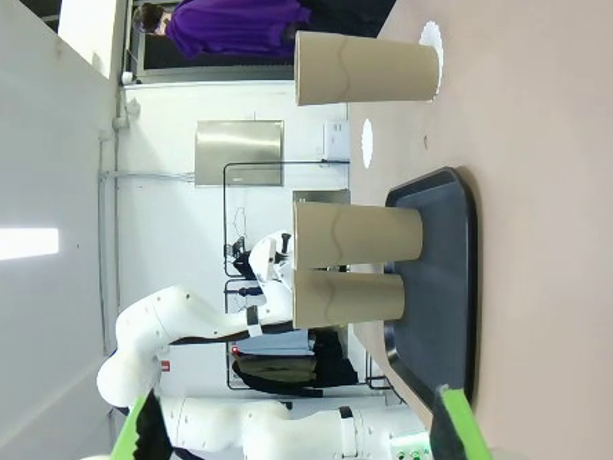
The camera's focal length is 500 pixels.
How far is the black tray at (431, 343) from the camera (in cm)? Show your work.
True span ≈ 26.1 cm
Edges: (430, 174), (430, 405)
Span in the image = 405 - 174 = 231 px
Distance from the camera = focal length * true span / span in the image = 500 * 26.1 / 231 = 56.5 cm
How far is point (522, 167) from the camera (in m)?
0.342
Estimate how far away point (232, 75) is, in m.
4.211
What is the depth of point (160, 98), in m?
4.194
